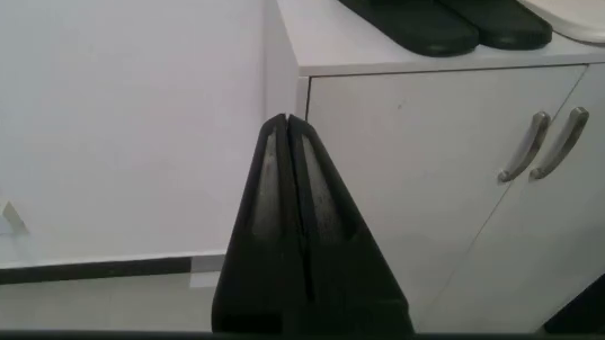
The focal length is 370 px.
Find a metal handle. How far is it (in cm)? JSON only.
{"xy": [575, 126], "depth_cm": 32.8}
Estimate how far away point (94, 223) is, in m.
0.761
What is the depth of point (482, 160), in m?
0.357
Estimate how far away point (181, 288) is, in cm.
86.6
